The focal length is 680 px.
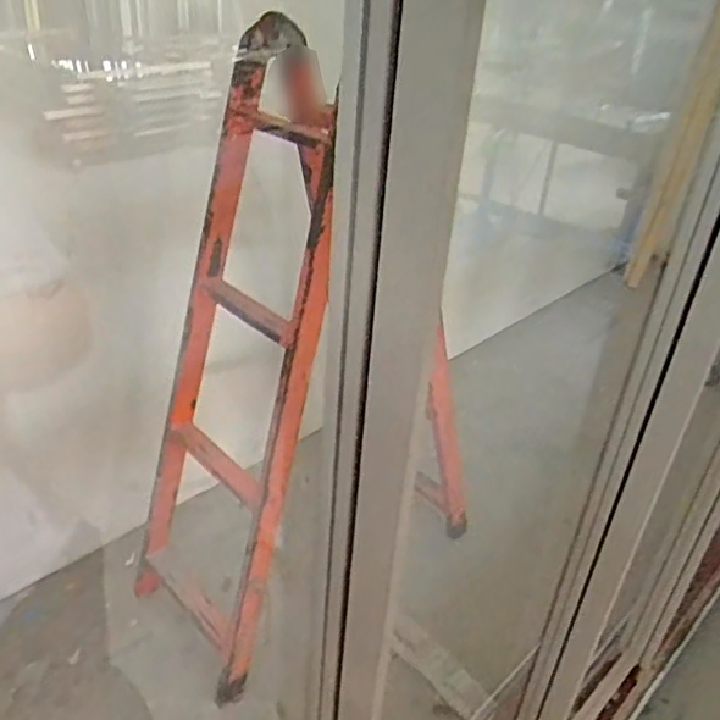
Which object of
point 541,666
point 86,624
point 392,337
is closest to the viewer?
point 392,337

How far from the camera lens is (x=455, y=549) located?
214.9 cm

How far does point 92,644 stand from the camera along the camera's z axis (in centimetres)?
171.1

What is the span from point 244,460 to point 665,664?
1082mm

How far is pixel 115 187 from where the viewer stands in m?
1.696

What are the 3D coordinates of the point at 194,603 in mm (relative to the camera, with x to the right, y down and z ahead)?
(-410, 604, 1699)

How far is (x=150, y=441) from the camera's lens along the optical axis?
1972 millimetres

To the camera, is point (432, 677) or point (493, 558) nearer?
point (432, 677)

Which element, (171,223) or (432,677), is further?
(171,223)

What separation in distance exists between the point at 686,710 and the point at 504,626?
456mm

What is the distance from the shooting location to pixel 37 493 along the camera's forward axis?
5.873 feet

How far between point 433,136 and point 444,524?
1.878 m

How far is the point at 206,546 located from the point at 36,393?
620 mm

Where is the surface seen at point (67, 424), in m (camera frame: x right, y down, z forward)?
(-0.783, 0.172, 1.838)

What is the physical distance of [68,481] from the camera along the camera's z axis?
6.034ft

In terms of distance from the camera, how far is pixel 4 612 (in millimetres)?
1705

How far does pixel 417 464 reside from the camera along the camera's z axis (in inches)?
78.66

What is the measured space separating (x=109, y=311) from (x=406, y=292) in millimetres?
1599

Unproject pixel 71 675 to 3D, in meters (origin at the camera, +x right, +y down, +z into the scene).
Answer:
(-0.693, 0.758, 1.646)

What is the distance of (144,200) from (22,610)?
42.44 inches

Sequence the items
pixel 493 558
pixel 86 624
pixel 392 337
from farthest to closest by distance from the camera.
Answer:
pixel 493 558 > pixel 86 624 > pixel 392 337

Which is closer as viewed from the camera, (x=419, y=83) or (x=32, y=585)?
(x=419, y=83)

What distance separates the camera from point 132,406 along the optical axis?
1954 mm
